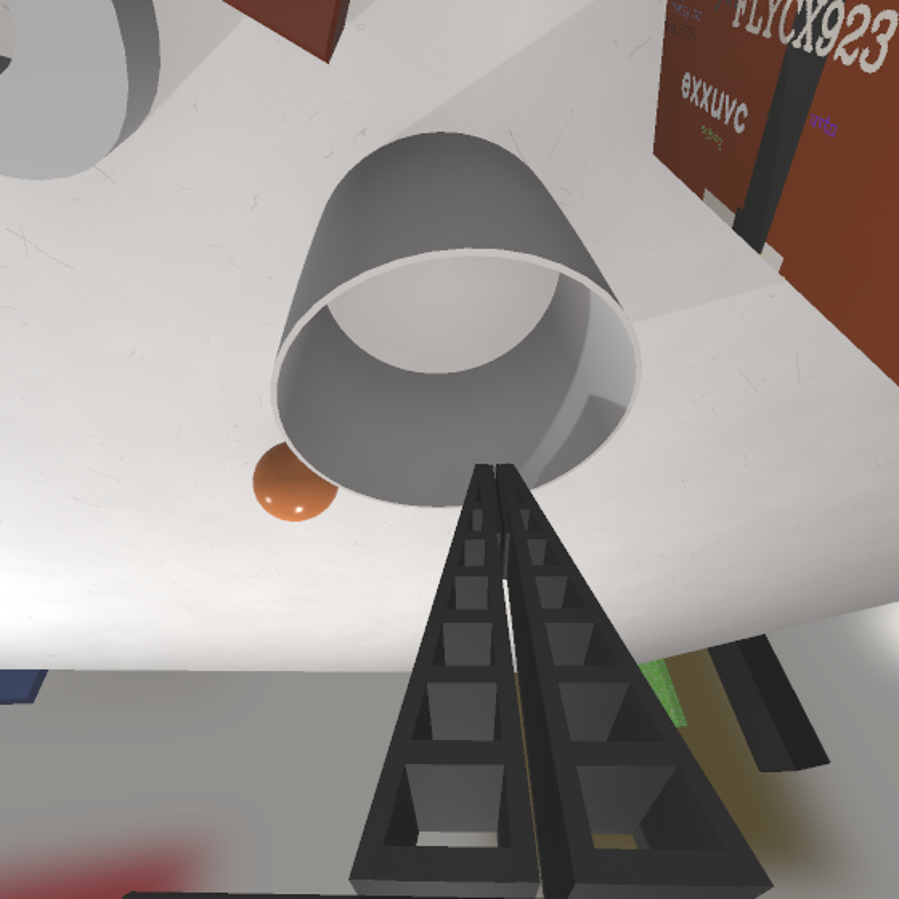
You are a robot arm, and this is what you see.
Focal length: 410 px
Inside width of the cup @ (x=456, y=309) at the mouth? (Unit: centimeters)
8.7
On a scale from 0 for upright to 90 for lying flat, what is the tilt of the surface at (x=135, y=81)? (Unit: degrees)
1
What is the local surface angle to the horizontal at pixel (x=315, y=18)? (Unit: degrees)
0
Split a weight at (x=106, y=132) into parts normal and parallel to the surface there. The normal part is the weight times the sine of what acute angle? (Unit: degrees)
89
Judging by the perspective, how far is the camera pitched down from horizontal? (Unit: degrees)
37
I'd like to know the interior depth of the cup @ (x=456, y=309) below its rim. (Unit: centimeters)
6.4
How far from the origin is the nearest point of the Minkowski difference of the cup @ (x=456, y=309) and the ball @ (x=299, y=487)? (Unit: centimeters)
5.3
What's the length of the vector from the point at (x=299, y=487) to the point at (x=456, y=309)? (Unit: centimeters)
10.3
